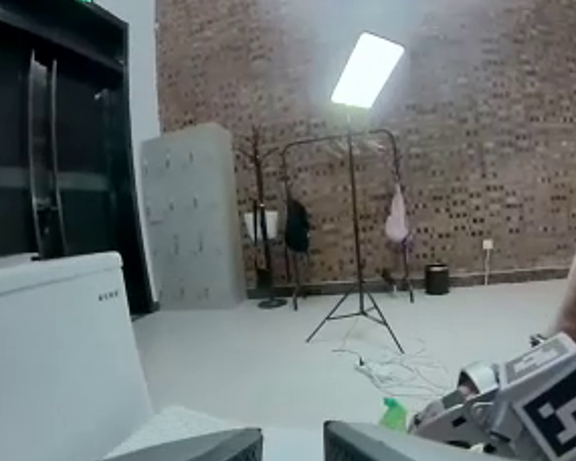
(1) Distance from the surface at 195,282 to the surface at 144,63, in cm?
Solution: Approx. 265 centimeters
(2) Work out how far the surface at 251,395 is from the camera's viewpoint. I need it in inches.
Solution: Approx. 50 inches
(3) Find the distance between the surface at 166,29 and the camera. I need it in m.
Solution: Approx. 3.47 meters
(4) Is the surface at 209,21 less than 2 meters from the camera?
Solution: No
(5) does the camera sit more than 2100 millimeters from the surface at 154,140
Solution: Yes
